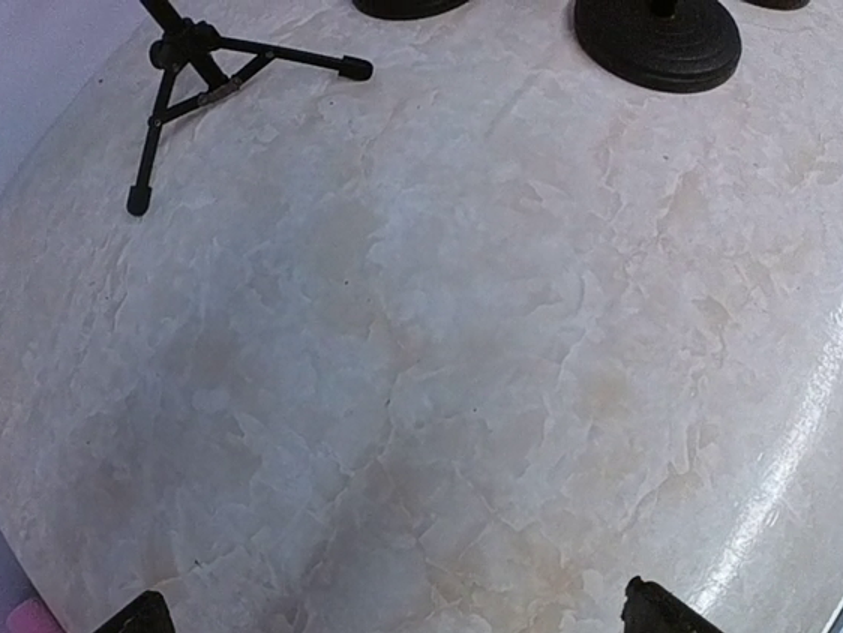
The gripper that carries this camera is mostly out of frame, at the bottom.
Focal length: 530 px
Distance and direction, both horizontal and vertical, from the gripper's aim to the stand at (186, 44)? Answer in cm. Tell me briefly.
Translate 13.2 cm to the left and 14.6 cm up.

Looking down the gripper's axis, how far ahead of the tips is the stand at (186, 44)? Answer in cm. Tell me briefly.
27.8 cm forward.

